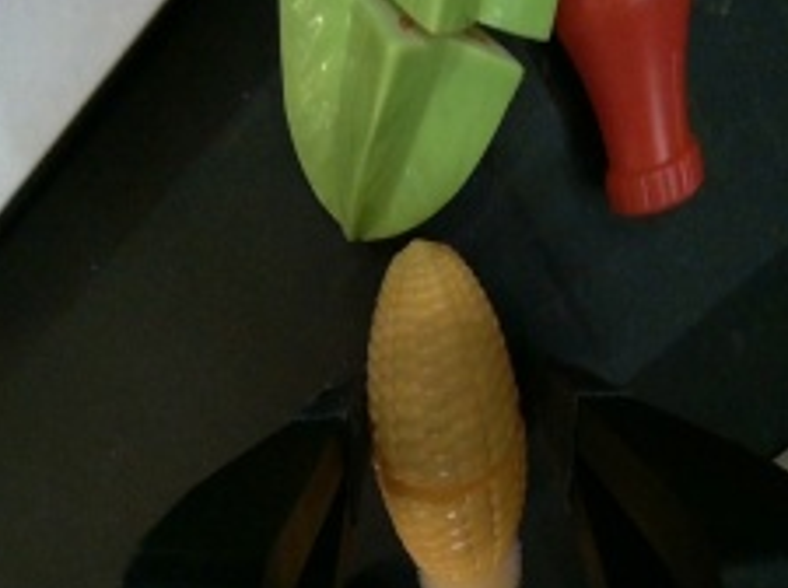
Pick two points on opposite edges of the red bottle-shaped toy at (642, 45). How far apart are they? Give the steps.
Physical span ≈ 2.5 cm
Edge pixels: (566, 48), (685, 44)
Span in pixels = √((685 − 566)² + (48 − 44)²) = 119 px
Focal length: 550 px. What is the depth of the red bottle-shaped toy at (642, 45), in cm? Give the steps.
Depth = focal length × physical span ÷ span in pixels = 550 × 2.5 ÷ 119 = 11.6 cm
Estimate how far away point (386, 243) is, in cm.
15.0
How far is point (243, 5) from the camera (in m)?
0.135
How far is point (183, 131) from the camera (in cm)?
14.2
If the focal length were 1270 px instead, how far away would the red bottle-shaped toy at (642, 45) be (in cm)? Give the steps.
Depth = focal length × physical span ÷ span in pixels = 1270 × 2.5 ÷ 119 = 26.7 cm
